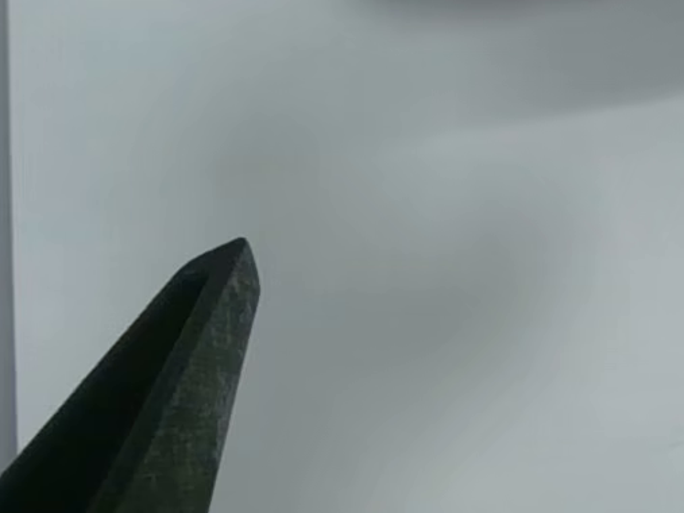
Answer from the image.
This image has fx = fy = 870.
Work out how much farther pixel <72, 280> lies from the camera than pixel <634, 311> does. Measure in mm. 115 millimetres.
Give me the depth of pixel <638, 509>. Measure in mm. 285 millimetres.
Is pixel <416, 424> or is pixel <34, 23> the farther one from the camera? Pixel <34, 23>.
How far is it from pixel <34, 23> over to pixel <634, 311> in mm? 314 millimetres.
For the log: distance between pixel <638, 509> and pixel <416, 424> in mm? 89 millimetres.
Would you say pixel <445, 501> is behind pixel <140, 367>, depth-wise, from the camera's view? Yes.
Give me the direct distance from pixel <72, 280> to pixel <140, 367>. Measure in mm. 328 millimetres.
